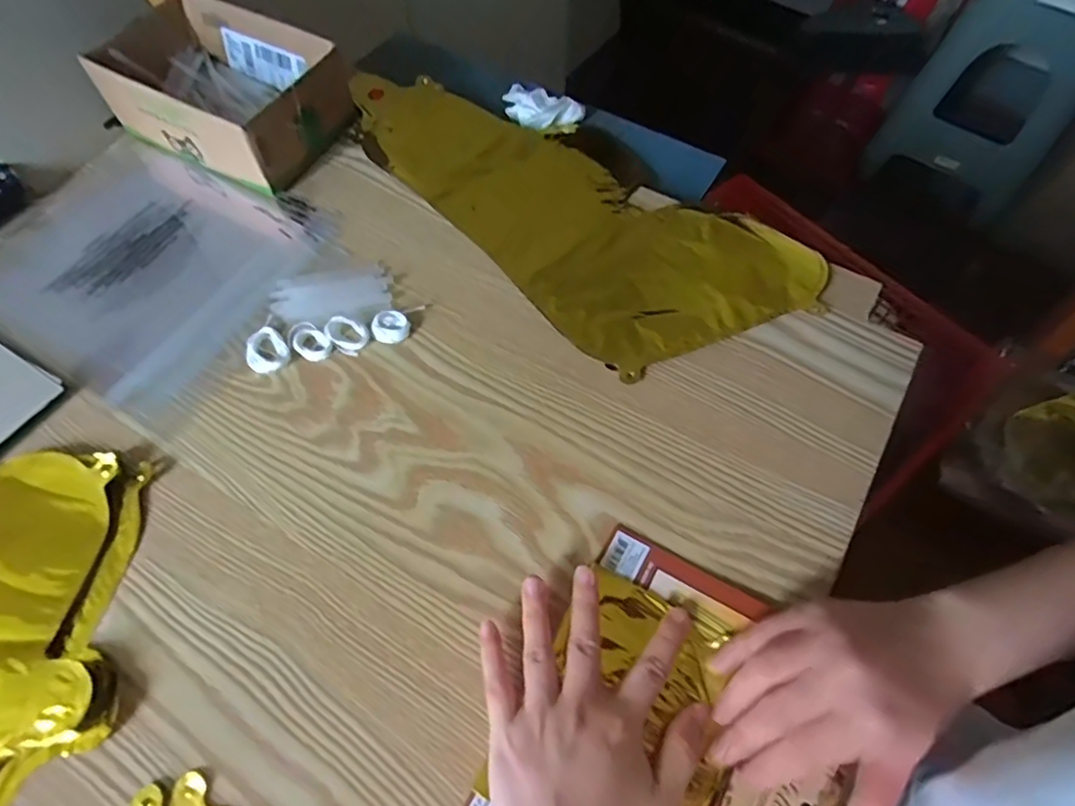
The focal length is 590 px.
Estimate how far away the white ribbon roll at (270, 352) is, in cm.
43.5
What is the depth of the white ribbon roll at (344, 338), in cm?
43.7
